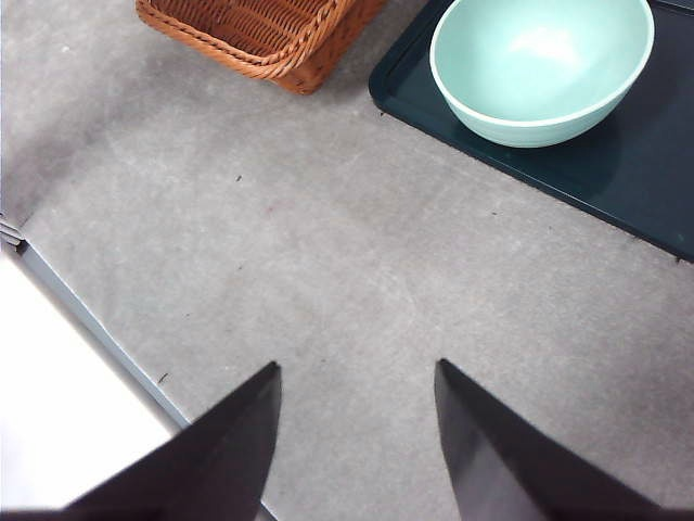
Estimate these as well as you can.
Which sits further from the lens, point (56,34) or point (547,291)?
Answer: point (56,34)
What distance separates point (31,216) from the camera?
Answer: 17.3 inches
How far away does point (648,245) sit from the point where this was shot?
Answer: 11.0 inches
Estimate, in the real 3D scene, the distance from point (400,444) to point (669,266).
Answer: 7.1 inches
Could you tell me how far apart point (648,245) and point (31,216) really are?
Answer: 19.0 inches
